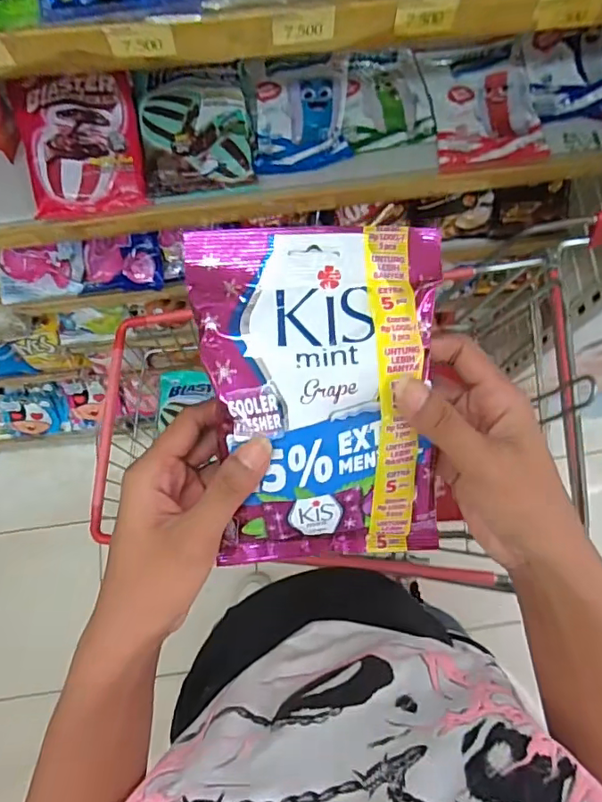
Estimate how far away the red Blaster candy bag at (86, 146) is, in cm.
64.8
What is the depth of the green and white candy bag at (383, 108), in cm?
69.5
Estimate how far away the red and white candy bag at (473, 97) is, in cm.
68.7
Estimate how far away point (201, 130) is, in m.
0.641
